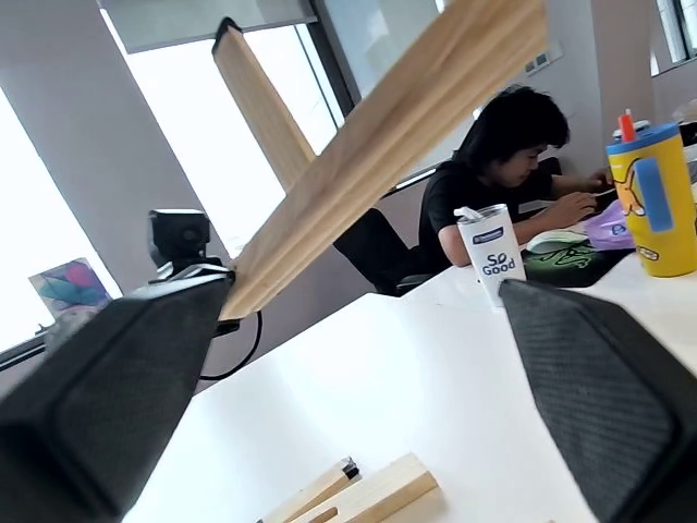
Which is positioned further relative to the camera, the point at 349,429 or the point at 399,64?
the point at 349,429

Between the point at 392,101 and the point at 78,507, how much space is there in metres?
0.14

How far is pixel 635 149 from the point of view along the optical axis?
442 millimetres

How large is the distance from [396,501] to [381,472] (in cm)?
3.0

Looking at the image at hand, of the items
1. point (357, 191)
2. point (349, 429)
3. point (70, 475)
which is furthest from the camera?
point (349, 429)

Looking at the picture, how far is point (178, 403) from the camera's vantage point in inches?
2.91

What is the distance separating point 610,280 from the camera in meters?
0.54

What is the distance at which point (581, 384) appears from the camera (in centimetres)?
6.5

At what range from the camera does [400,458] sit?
33.7cm

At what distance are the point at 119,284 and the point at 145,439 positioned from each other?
5.672ft

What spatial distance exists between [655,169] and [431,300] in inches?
16.93

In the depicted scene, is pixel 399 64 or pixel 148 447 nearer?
pixel 148 447

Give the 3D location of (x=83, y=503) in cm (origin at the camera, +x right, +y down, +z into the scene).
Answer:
(-4.4, 3.7, 5.3)

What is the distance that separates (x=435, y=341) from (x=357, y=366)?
144 millimetres

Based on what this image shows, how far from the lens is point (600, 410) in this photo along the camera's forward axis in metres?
0.06

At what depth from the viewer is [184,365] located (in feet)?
0.24

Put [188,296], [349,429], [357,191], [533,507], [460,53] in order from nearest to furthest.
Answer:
[188,296], [460,53], [357,191], [533,507], [349,429]

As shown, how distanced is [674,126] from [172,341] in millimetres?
618

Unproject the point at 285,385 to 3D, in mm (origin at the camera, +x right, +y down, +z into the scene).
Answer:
(-132, 208, 637)

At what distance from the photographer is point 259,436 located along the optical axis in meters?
0.51

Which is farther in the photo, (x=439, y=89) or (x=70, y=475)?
(x=439, y=89)

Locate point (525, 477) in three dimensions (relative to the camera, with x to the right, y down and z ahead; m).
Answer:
(0.148, 0.173, 0.286)

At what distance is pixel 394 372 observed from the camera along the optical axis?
525mm
